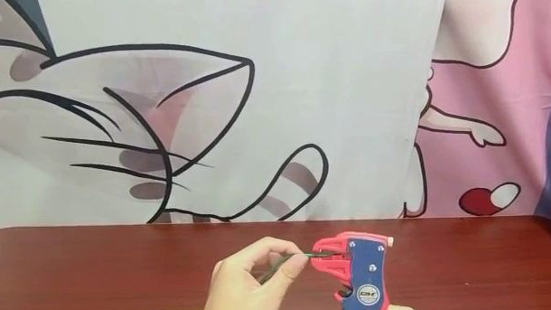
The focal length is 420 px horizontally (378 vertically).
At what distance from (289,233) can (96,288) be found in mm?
301

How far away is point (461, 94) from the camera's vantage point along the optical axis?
63.4 centimetres

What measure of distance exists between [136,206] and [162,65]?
270 mm

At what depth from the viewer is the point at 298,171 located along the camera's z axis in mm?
695

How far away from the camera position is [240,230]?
0.741 meters

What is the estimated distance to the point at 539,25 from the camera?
0.576 meters

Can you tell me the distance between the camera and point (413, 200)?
2.397 feet

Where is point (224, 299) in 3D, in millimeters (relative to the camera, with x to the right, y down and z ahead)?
(-43, 137, 359)

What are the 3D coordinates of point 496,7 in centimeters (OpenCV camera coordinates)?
(30.4, -22.5, 56.7)

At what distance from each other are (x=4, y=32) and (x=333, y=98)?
41.3cm

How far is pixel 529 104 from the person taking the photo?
63.7cm

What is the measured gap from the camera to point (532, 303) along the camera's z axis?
55.0 centimetres

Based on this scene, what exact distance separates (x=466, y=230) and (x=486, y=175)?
4.89 inches

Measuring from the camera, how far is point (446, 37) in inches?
22.67

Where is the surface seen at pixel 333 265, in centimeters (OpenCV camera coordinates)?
(5.2, 11.1, 36.8)

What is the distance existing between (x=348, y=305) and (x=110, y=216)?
1.657ft

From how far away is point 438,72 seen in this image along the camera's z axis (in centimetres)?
61.7

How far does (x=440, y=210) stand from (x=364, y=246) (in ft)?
1.446
